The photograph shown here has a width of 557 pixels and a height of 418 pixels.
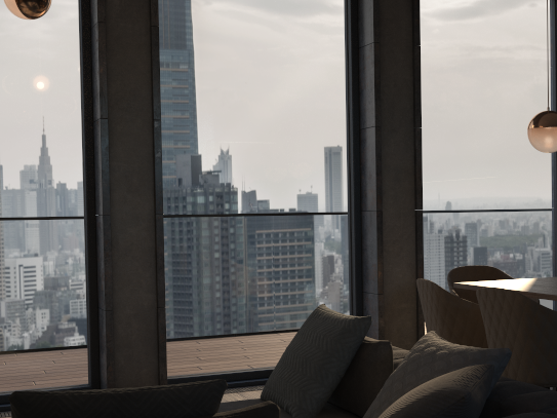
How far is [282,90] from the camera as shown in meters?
6.54

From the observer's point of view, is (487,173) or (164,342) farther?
(487,173)

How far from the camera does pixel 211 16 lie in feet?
20.9

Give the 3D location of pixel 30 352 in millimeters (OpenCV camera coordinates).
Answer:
(-1573, 919, 5929)

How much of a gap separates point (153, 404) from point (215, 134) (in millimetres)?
4199

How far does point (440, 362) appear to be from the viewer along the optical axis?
3051 mm

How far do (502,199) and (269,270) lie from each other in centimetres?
205

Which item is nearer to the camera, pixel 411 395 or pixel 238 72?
pixel 411 395

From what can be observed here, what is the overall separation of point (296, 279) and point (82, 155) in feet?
5.63

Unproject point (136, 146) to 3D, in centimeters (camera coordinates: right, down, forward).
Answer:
(-89, -40, 591)

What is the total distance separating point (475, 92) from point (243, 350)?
2.72 meters

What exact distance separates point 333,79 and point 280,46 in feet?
1.52

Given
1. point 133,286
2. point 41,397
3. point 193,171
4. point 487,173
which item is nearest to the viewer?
point 41,397

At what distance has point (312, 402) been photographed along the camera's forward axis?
11.6 ft

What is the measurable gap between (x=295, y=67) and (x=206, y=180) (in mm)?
1055

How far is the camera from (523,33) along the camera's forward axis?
727 centimetres

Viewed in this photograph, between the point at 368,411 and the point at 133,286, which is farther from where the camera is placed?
the point at 133,286

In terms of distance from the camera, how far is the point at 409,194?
259 inches

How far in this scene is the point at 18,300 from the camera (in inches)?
233

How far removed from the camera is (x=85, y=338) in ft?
19.8

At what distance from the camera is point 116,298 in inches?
230

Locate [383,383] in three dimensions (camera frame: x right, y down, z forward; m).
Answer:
(0.41, 0.68, 3.49)

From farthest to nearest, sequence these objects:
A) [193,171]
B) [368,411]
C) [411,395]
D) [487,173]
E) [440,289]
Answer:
1. [487,173]
2. [193,171]
3. [440,289]
4. [368,411]
5. [411,395]
